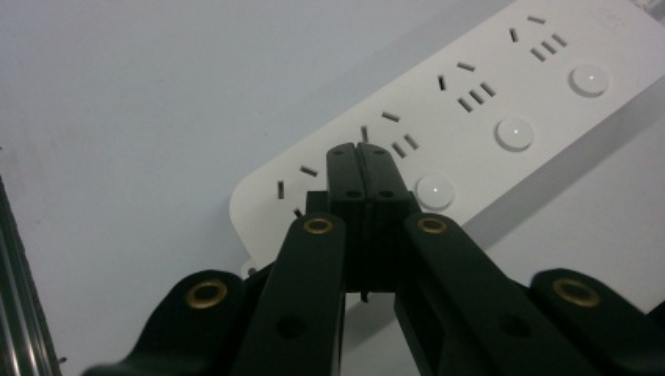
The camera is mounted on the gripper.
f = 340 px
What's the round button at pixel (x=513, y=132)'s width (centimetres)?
About 1.5 cm.
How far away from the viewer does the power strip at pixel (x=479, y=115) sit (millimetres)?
About 142 mm.
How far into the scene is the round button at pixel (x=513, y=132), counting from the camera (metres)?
About 0.136 m.
